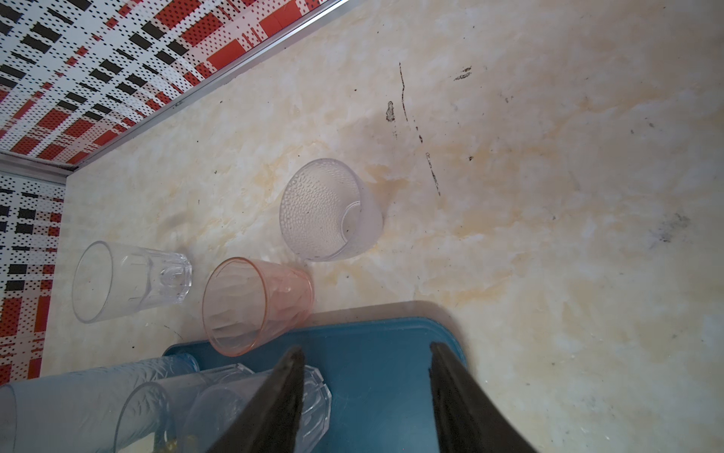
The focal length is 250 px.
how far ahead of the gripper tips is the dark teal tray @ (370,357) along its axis Moving straight along its axis, the tool tip reaches the level of the dark teal tray @ (370,357) after 9.5 centimeters.
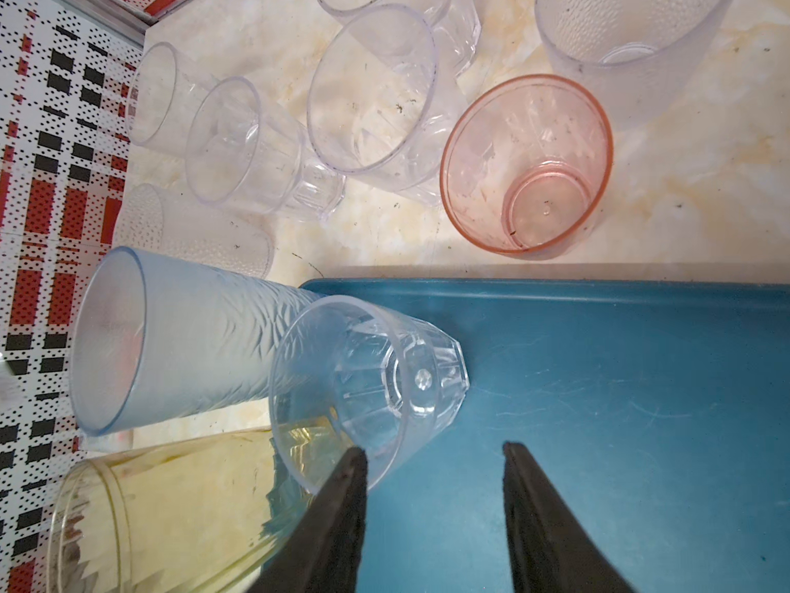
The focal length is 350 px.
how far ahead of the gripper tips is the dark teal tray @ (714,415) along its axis Moving straight along its axis, the tool tip reaches the level of the dark teal tray @ (714,415) after 6.1 centimeters.
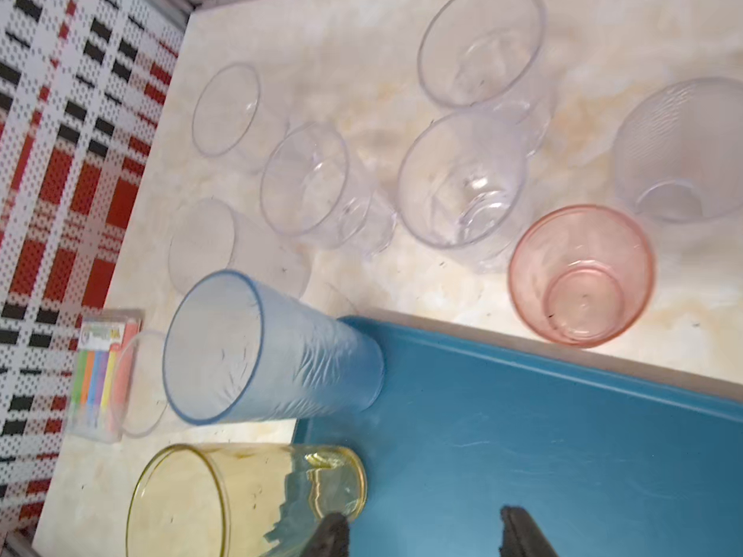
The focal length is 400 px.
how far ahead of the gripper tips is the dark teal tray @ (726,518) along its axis Moving straight along its axis, the tool tip reaches the level of the dark teal tray @ (726,518) after 9.6 centimeters.
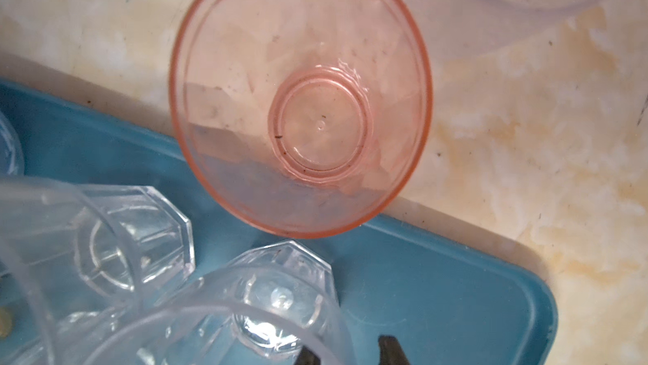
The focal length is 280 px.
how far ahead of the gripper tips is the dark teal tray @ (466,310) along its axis Moving straight along its axis, the tool tip reaches the level of the dark teal tray @ (466,310) after 6.5 centimeters.
